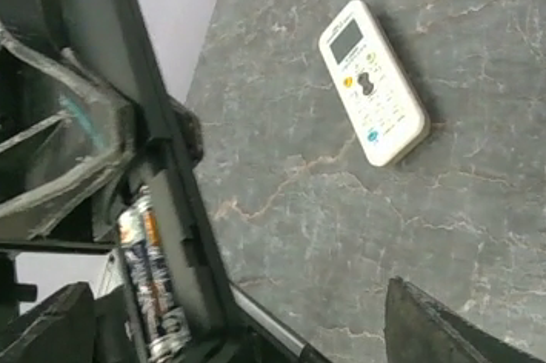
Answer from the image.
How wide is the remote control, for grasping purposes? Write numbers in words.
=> Five centimetres.
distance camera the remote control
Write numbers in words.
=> Forty-five centimetres.
